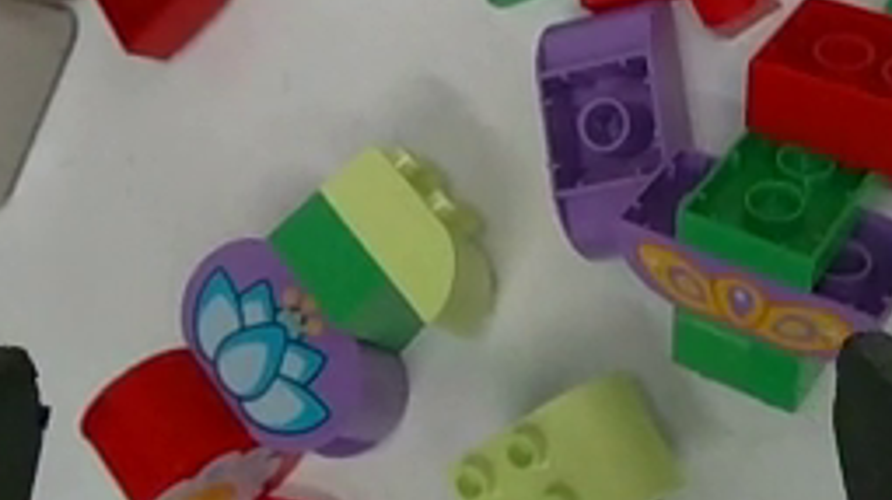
Query: Judging by the image, how wide do you think the small dark green lego at 774,208 is? [cm]
Result: 3.3
Query: In this picture, how far from the camera is the small dark green lego at 774,208? [cm]
Result: 29.6
